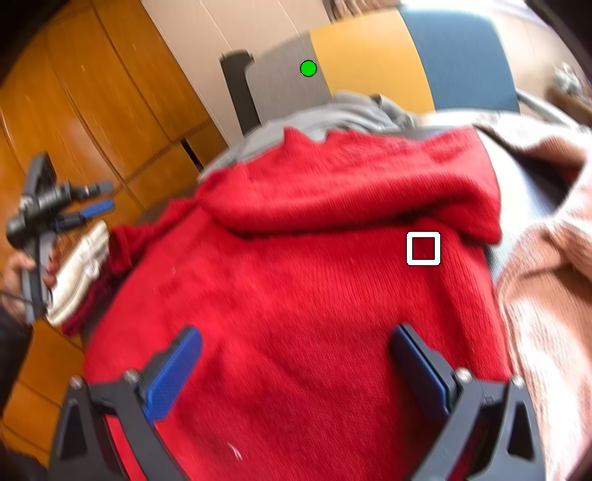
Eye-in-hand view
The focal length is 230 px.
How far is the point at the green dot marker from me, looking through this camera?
677 millimeters.
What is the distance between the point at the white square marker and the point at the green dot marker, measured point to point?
932 millimeters.
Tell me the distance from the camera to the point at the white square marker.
121 millimeters.
